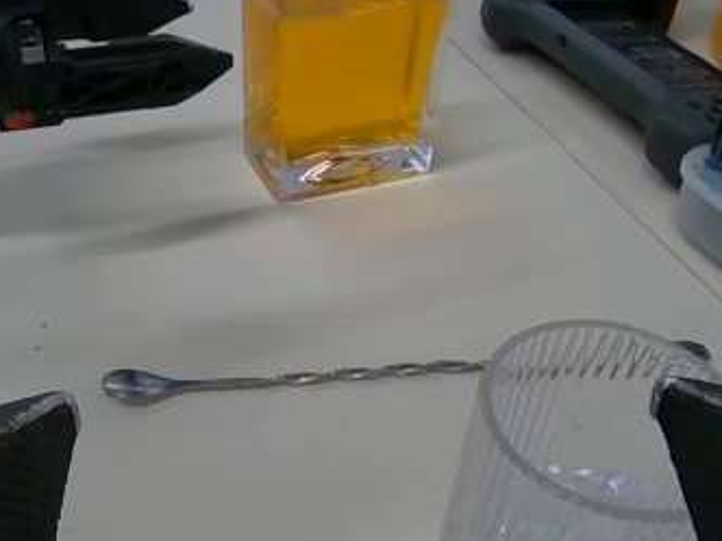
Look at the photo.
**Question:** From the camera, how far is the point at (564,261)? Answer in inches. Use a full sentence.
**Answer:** In camera coordinates, the point at (564,261) has a depth of 16.7in.

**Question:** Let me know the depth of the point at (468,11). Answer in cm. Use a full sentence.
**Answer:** In this image, the depth of the point at (468,11) is roughly 64.5cm.

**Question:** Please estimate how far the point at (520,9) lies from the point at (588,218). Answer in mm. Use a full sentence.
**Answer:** The straight-line distance between the point at (520,9) and the point at (588,218) is 174mm.

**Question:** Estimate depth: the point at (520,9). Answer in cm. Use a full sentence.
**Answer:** From the viewpoint of this photo, the point at (520,9) is 56.2cm away.

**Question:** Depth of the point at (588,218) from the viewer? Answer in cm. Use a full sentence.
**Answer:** The distance between the lens and the point at (588,218) is 45.5cm.

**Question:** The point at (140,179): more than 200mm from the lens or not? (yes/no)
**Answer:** Yes.

